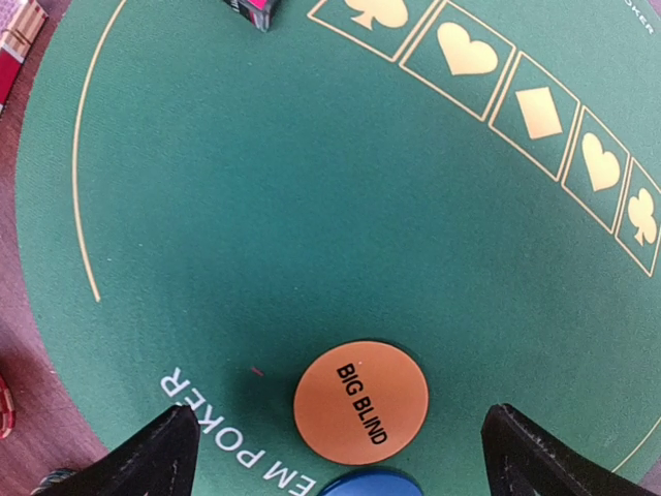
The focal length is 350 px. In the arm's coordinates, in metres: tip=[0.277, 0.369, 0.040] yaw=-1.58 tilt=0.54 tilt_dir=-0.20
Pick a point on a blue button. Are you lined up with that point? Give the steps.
Blue button: at (366, 483)
Going straight down, the gripper lands at: (333, 407)
Offset right in the picture ~ 0.012 m
Offset up in the picture ~ -0.035 m
Picture right, in the arm's axes = (cos(yaw), sin(yaw)) = (cos(-1.58), sin(-1.58)) = (-0.009, -1.000)
Picture up, in the arm's axes = (-sin(yaw), cos(yaw)) = (1.000, -0.009)
Move = offset right * picture right + offset up * picture up = 0.012 * (-0.009, -1.000) + (-0.035) * (1.000, -0.009) = (-0.035, -0.012) m
Target = tip + move = (0.277, 0.369) + (-0.035, -0.012) = (0.242, 0.357) m
Length of the move = sqrt((-0.035)**2 + (-0.012)**2) = 0.037 m
Lined up (within 0.02 m)? 0.037 >= 0.02, so no
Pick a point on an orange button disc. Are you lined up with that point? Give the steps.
Orange button disc: at (362, 402)
Going straight down, the gripper lands at: (333, 407)
Offset right in the picture ~ 0.011 m
Offset up in the picture ~ 0.001 m
Picture right, in the arm's axes = (cos(yaw), sin(yaw)) = (cos(-1.58), sin(-1.58)) = (-0.009, -1.000)
Picture up, in the arm's axes = (-sin(yaw), cos(yaw)) = (1.000, -0.009)
Move = offset right * picture right + offset up * picture up = 0.011 * (-0.009, -1.000) + 0.001 * (1.000, -0.009) = (0.001, -0.011) m
Target = tip + move = (0.277, 0.369) + (0.001, -0.011) = (0.278, 0.358) m
Length of the move = sqrt(0.001**2 + (-0.011)**2) = 0.011 m
Lined up (within 0.02 m)? 0.011 < 0.02, so yes
